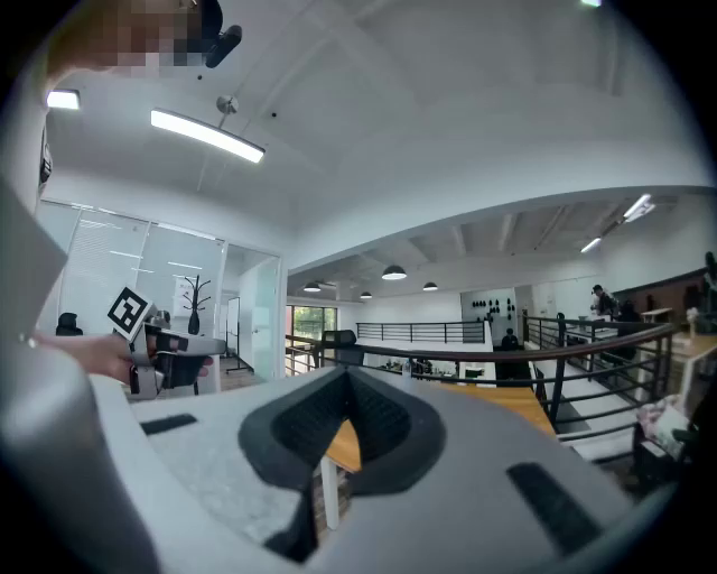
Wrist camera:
Operator: If I'm looking through this camera, how far away is the spot at pixel [301, 200]? Give it in meters. Round it. Just the number.
Robot: 3.0
Operator: distance from camera to the spot at pixel [450, 286]? Give it in meters. Round it. Just the number.
Robot: 6.2
Operator: Say how much deeper the spot at pixel [487, 251] sits than the spot at pixel [282, 354]. Give it in meters. Round it. Just the number.
Robot: 2.7
